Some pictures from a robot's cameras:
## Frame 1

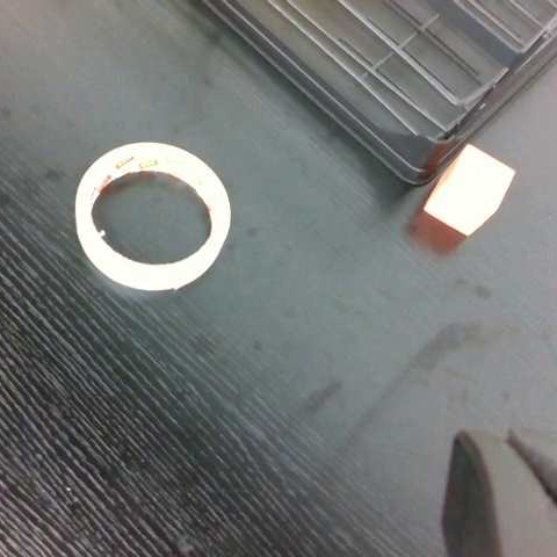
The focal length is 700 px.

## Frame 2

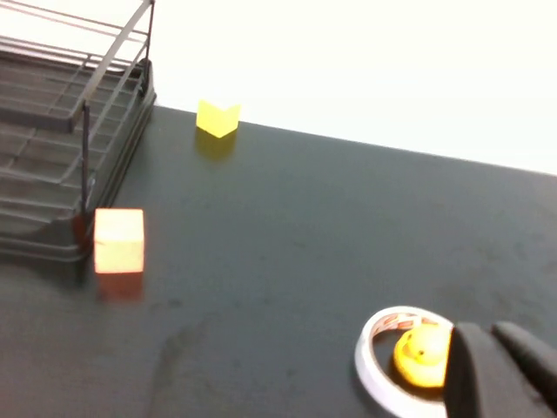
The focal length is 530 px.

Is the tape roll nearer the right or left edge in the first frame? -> left
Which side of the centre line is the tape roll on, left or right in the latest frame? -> right
